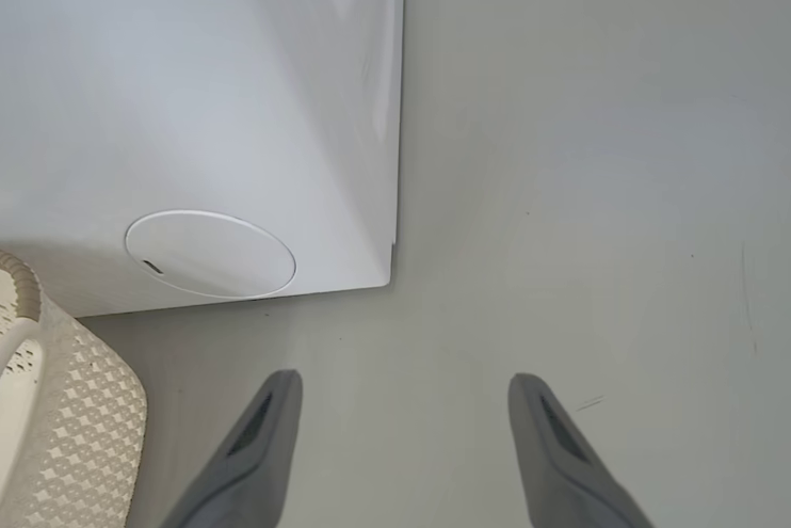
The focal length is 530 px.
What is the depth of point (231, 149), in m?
0.25
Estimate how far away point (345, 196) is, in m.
0.29
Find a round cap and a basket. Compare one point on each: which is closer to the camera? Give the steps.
Round cap: at (209, 253), depth ≈ 33.1 cm
Basket: at (58, 417), depth ≈ 29.9 cm
Depths: 29.9 < 33.1
Closer to the camera: basket
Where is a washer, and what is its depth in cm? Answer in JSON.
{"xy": [131, 77], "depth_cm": 21.5}
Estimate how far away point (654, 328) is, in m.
0.33
